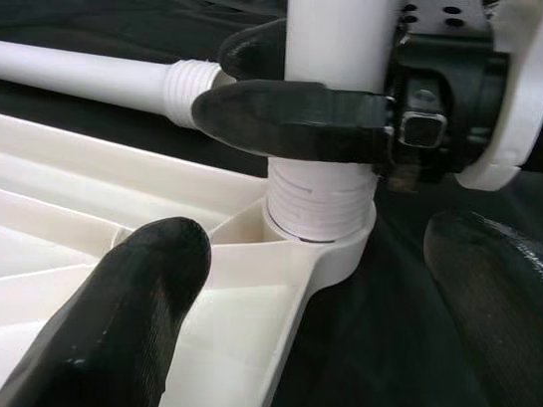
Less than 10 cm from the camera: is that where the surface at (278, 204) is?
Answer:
no
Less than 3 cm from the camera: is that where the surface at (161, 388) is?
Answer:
no
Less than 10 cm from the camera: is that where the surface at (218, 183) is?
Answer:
no
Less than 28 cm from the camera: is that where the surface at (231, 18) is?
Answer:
no
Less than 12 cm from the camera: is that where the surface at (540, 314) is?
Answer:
yes
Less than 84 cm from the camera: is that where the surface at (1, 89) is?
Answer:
yes
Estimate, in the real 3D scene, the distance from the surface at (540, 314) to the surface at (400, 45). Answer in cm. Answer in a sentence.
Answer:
distance from the surface at (540, 314) to the surface at (400, 45) is roughly 8.5 cm
